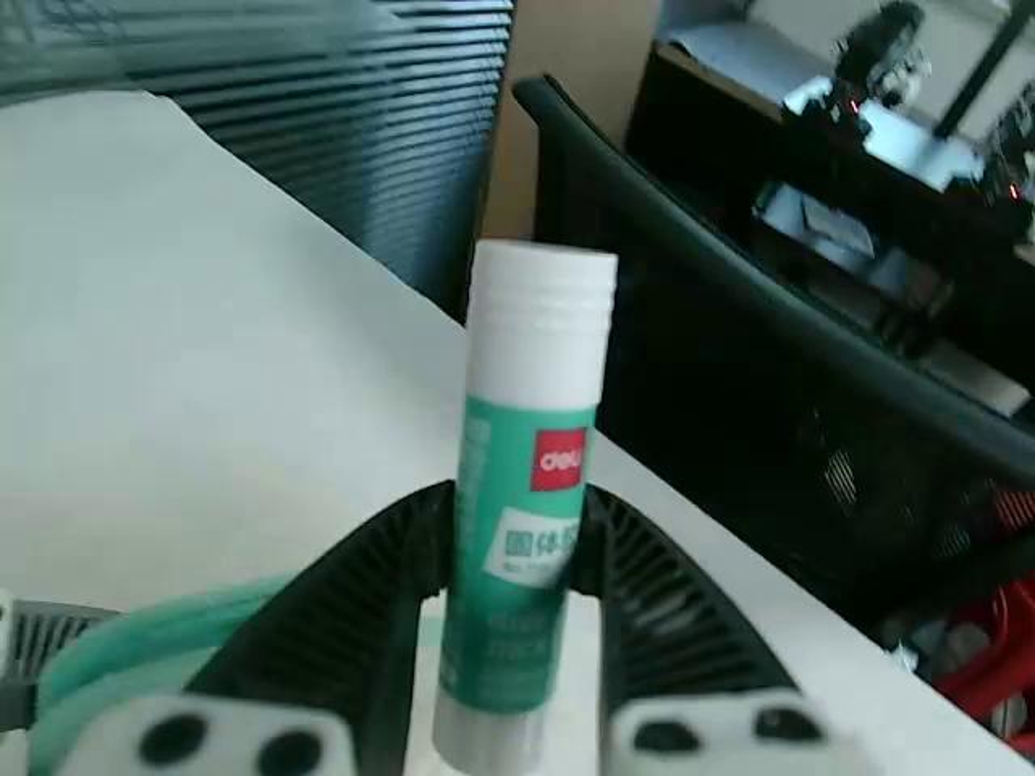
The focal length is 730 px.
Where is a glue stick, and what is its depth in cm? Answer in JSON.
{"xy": [526, 469], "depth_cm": 11.7}
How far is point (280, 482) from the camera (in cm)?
44.4
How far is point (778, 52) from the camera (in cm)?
185.9
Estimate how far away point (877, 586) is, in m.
0.61
